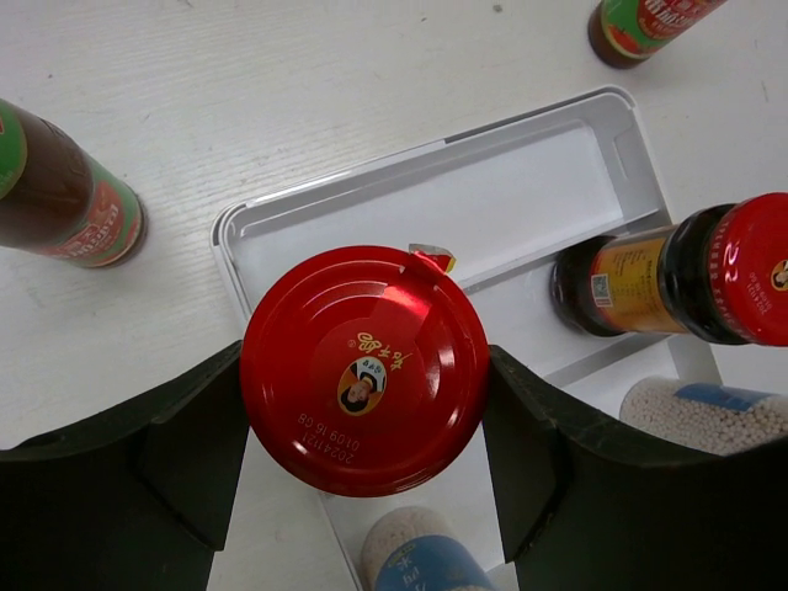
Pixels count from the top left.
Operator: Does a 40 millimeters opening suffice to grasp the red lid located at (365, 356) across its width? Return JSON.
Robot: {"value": false}
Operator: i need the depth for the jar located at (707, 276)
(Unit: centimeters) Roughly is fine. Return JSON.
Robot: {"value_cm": 20}
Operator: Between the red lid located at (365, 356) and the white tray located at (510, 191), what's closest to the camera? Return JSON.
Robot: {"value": "red lid"}
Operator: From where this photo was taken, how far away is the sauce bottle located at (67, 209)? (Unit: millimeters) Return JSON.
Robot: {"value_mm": 186}
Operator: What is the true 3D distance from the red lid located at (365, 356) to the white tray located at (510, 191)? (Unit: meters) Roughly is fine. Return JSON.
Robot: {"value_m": 0.24}
